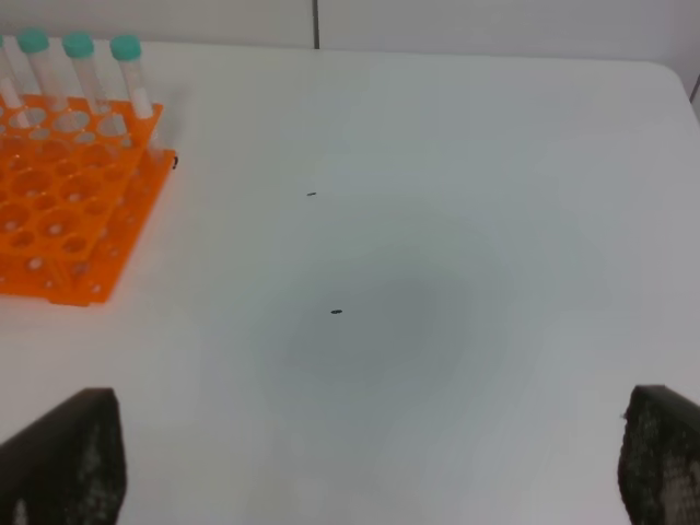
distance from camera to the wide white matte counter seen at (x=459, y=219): 54.0 centimetres
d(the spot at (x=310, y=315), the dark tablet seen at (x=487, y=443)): no dark tablet in this image
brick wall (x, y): not in this picture
